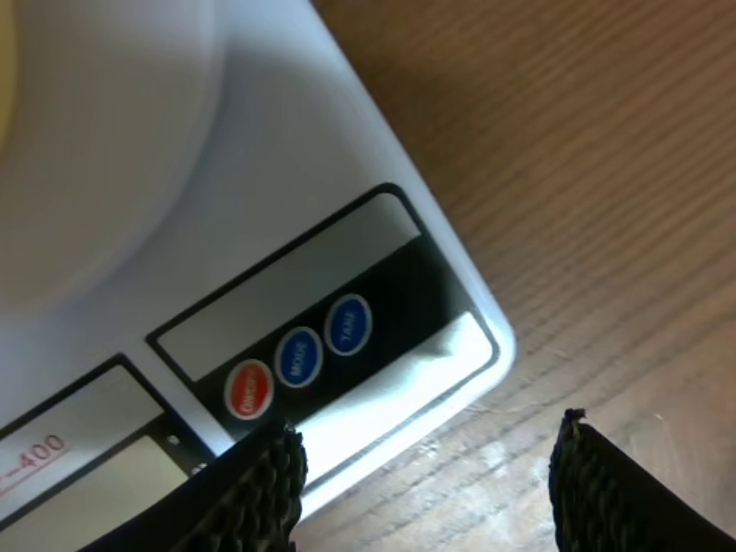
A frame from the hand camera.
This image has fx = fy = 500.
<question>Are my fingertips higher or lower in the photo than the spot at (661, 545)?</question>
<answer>Higher.</answer>
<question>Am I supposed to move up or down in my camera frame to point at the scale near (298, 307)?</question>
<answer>up</answer>
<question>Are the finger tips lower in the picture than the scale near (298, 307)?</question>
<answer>Yes.</answer>
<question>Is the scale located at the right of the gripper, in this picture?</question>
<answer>No.</answer>
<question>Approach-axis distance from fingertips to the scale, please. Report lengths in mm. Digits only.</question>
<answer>31</answer>
